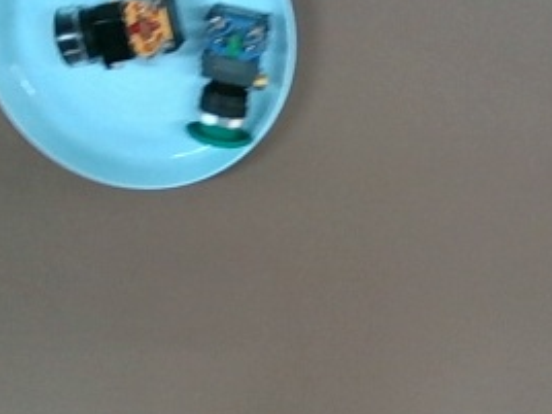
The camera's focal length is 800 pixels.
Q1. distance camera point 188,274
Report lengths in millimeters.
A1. Roughly 539 millimetres.

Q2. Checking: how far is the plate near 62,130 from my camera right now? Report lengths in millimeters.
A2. Roughly 498 millimetres.

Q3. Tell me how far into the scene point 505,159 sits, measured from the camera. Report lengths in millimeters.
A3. Roughly 482 millimetres.

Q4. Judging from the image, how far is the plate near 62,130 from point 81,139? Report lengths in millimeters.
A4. Roughly 12 millimetres.

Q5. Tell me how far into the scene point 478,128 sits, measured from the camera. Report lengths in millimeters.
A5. Roughly 476 millimetres.

